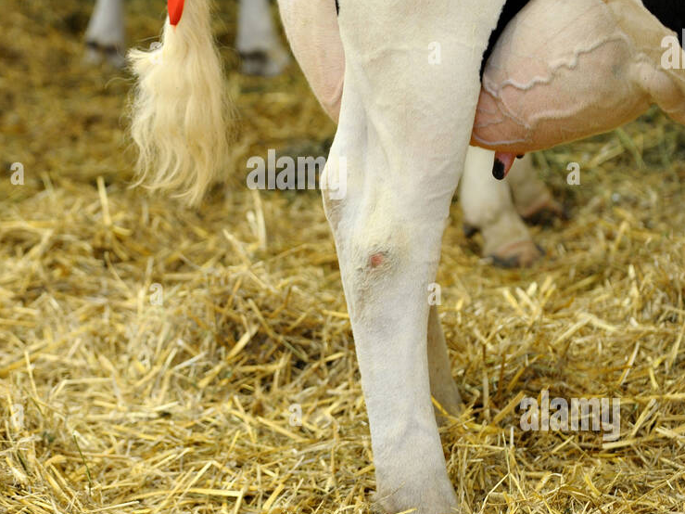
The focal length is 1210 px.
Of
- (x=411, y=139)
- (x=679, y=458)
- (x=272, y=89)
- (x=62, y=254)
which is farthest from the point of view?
(x=272, y=89)

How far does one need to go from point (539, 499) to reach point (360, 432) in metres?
0.50

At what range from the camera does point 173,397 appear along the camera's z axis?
2.97 metres

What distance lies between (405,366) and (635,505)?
1.78ft

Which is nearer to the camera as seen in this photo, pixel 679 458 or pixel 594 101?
pixel 594 101

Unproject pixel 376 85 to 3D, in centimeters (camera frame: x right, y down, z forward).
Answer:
(6, -30, 214)

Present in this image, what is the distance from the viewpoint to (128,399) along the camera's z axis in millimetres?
2962

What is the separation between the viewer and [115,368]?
309cm

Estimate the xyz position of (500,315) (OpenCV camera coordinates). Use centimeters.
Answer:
(41, 15, 320)

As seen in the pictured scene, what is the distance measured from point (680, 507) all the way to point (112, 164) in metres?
2.82

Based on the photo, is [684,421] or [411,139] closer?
[411,139]

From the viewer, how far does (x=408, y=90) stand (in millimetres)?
2107

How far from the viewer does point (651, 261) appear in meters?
3.56

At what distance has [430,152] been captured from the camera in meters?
2.14

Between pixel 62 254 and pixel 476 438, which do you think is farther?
pixel 62 254

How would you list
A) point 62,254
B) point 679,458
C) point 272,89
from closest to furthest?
point 679,458 → point 62,254 → point 272,89

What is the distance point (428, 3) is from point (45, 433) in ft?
4.35

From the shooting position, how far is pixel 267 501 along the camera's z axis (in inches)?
97.7

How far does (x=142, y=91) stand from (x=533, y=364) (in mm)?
1112

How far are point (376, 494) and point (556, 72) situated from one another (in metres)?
0.88

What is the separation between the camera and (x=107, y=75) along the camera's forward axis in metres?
5.74

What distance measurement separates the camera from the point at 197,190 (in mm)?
2425

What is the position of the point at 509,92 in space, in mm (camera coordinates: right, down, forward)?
(294, -290, 2145)
